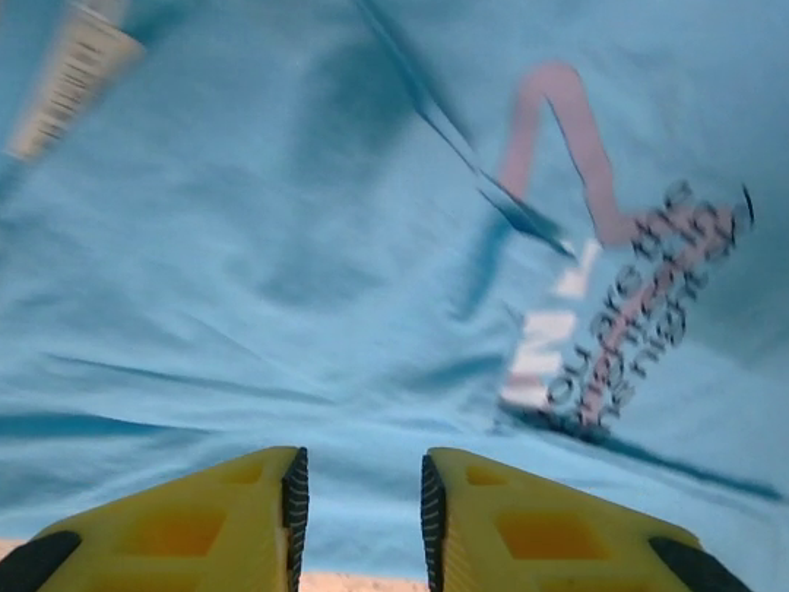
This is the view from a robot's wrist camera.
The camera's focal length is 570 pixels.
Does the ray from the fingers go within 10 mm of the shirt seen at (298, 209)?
No.
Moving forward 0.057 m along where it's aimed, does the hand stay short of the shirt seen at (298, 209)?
Yes.
